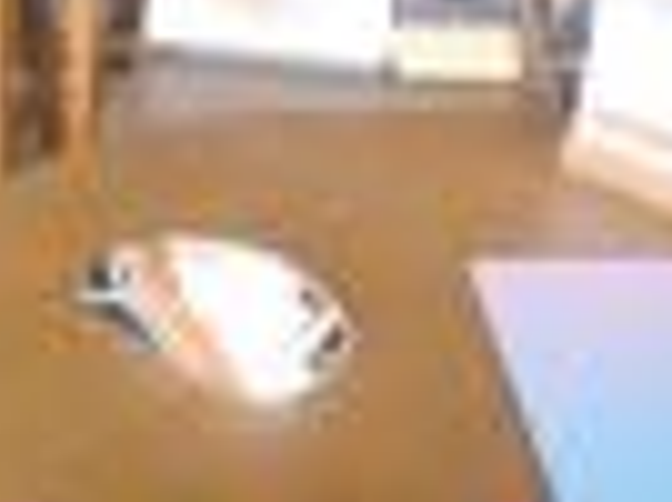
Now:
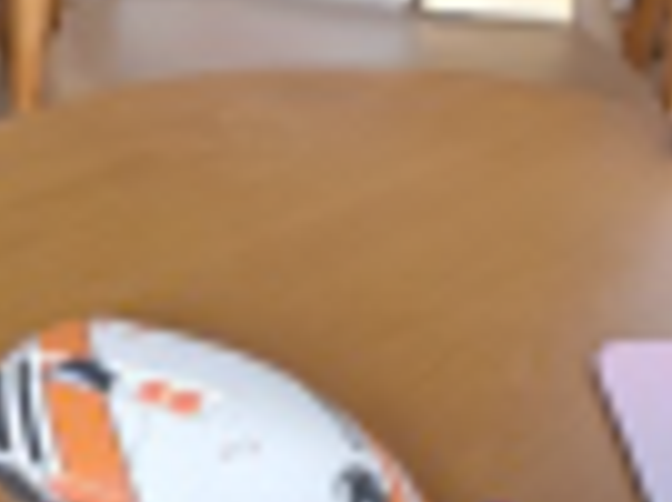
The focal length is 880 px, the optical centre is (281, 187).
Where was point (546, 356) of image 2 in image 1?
[437, 266]
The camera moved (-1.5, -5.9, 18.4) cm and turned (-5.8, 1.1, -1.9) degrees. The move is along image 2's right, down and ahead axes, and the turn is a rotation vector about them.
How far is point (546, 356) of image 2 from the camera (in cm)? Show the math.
In image 1: (437, 266)
Lens distortion: too large to triangulate
Depth by eye ≈ 28.3 cm
